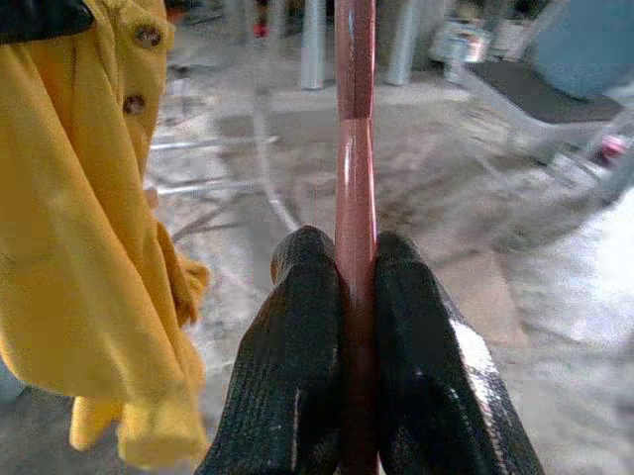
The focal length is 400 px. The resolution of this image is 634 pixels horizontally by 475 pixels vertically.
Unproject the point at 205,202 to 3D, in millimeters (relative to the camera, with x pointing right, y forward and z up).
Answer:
(-330, 1183, 93)

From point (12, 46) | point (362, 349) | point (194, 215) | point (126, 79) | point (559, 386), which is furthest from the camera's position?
point (194, 215)

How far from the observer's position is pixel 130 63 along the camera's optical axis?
7.98 inches

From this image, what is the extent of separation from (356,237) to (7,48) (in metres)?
0.173

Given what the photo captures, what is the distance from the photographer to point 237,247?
106.6cm

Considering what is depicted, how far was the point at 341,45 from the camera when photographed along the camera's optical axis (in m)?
0.089

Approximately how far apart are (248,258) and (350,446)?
3.261 ft

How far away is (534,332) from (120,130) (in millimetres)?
1018

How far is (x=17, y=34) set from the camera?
0.543 feet

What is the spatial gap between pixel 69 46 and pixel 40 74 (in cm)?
1.9

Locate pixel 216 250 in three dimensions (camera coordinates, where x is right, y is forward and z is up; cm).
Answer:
(-26.5, 105.3, -4.5)

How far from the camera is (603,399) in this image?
864 mm

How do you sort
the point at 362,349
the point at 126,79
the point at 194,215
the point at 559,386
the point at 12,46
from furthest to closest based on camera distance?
1. the point at 194,215
2. the point at 559,386
3. the point at 126,79
4. the point at 12,46
5. the point at 362,349

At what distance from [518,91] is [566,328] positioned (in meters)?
0.592

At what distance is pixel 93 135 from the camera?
0.665 feet

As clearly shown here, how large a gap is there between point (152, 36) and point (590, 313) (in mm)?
1164

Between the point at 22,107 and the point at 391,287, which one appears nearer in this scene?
the point at 391,287

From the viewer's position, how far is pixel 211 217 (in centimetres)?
114.1

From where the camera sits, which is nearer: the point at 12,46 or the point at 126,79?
the point at 12,46

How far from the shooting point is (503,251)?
44.61 inches

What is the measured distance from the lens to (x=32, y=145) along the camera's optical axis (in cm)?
17.9

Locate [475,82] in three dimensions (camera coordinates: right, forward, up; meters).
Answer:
(0.404, 1.013, 0.385)

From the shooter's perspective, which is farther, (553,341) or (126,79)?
(553,341)
